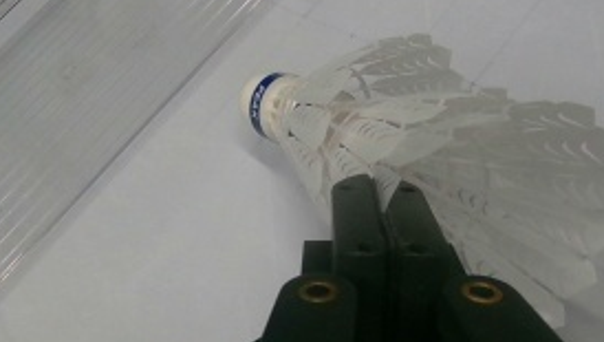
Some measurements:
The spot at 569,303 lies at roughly 12 centimetres from the camera.
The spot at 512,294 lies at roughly 7 centimetres from the camera.
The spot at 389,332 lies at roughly 8 centimetres from the camera.
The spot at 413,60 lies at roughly 14 centimetres from the camera.
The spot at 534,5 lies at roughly 18 centimetres from the camera.
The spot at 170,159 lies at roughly 21 centimetres from the camera.
